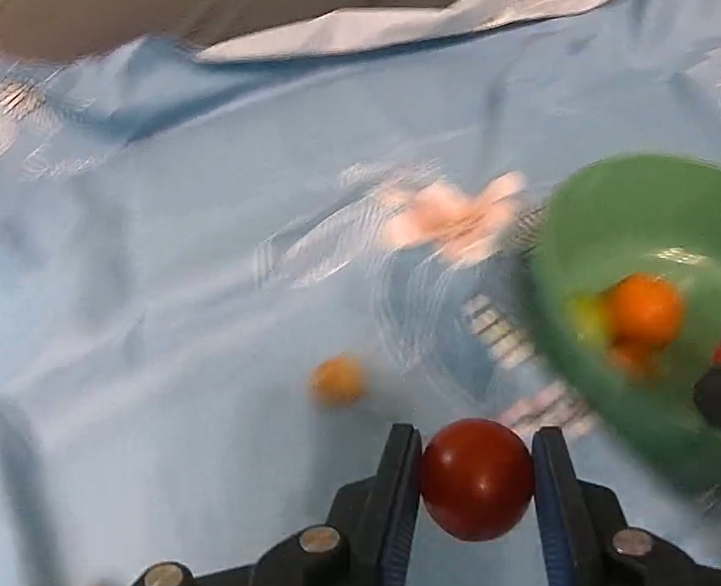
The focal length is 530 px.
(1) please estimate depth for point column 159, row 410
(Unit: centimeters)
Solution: 27.6 cm
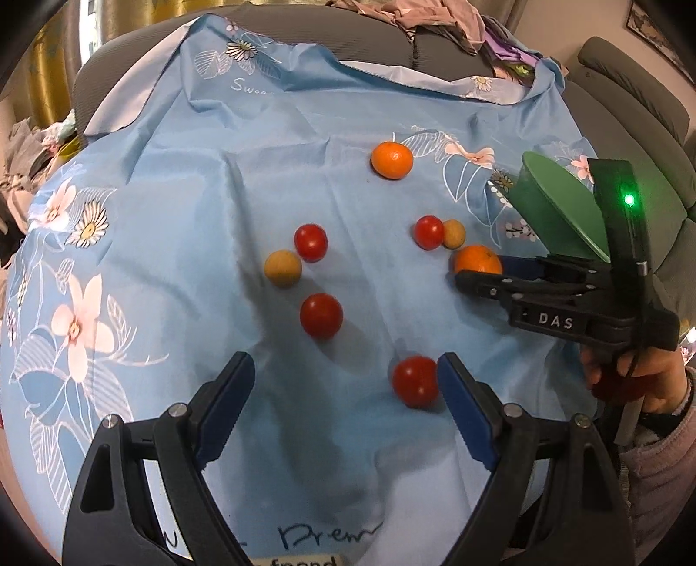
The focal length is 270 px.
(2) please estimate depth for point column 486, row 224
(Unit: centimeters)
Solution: 26.4 cm
